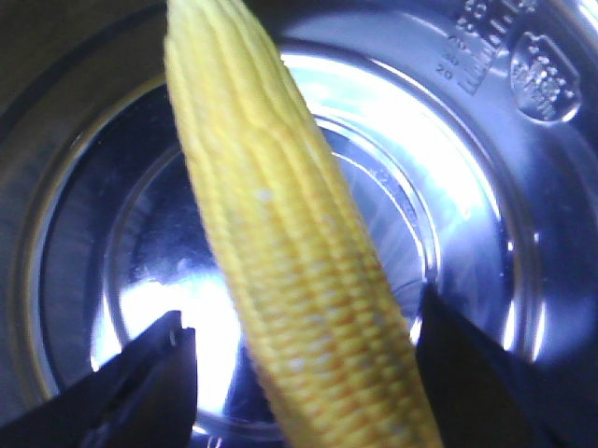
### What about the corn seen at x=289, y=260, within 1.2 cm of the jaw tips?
no

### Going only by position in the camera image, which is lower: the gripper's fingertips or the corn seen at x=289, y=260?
the gripper's fingertips

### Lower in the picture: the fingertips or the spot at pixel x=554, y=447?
the spot at pixel x=554, y=447

